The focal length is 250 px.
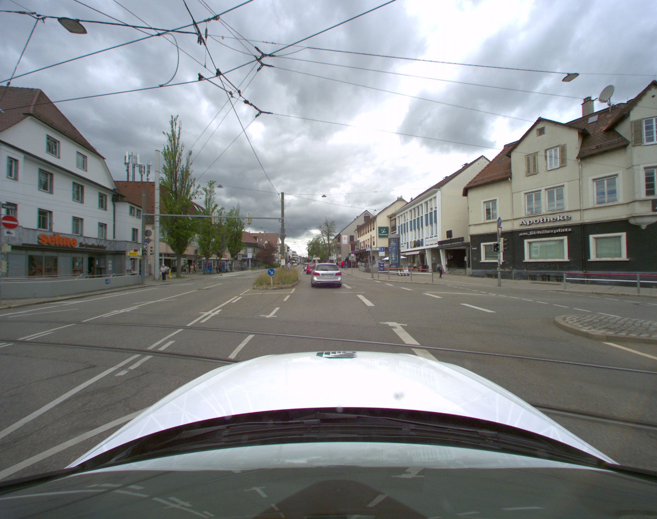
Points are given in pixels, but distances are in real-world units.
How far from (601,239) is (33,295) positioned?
33.9 meters

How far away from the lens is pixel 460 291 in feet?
40.0

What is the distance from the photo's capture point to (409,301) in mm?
8845

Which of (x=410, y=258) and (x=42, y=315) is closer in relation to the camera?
(x=42, y=315)

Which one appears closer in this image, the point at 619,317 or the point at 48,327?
the point at 619,317

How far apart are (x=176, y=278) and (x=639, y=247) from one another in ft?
124

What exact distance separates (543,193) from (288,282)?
817 inches

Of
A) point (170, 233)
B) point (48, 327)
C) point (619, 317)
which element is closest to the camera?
point (619, 317)

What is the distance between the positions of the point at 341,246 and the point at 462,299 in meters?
68.3

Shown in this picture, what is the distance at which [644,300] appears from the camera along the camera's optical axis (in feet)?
30.5

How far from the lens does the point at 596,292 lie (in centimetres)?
1227

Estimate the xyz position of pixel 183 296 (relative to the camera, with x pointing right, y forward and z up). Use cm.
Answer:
(-688, 1129, -174)

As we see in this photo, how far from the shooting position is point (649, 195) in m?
15.0

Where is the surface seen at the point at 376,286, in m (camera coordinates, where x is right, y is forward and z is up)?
(2.59, 14.61, -1.66)

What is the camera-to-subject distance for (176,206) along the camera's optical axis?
26647mm

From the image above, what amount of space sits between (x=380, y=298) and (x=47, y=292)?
16441 mm

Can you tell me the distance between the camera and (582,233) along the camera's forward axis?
1745cm

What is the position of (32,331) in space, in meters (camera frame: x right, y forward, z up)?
(-6.91, 5.66, -1.68)

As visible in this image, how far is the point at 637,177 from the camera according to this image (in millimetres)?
15153

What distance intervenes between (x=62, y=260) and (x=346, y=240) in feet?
202

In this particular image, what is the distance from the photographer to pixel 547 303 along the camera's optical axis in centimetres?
842

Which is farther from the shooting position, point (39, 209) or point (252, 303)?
point (39, 209)

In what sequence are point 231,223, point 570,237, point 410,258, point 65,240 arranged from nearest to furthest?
point 570,237
point 65,240
point 410,258
point 231,223
